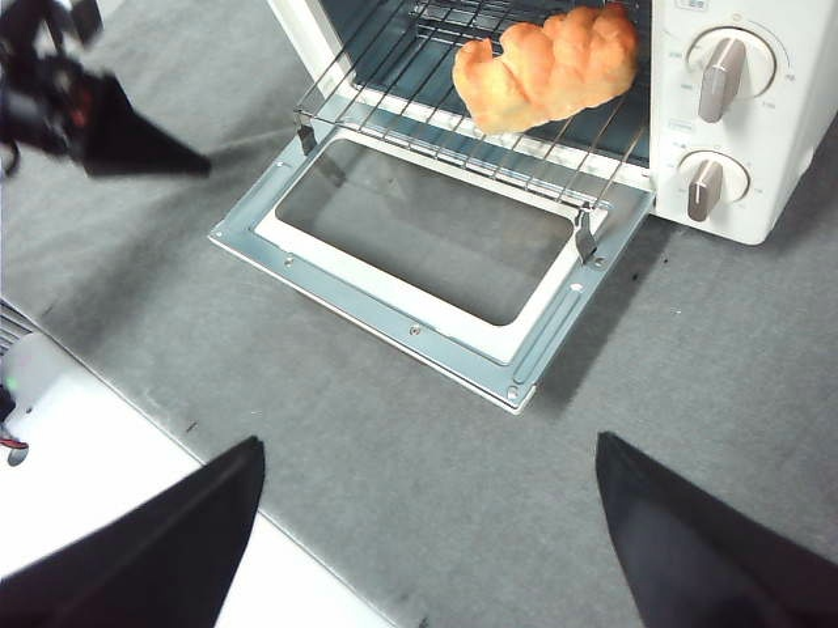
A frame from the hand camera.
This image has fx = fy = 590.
Do I correct left or right to get aligned with the oven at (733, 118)? Answer in a sentence.
With the gripper as reference, the oven sits to the right.

Alignment to the bread, two components please: lateral and vertical. Use millimeters. Answer in a sentence.
Lining up the fingers on the bread means moving them 67 millimeters to the right and 80 millimeters up.

Is the gripper going to be short of the oven even after moving 400 millimeters in the direction it points?
No

How far must the end effector move forward until its tips are level with the bread? Use millimeters. Answer in a sentence.
Counting only the direction the gripper points, the bread is ahead of the jaw tips by 259 millimeters.

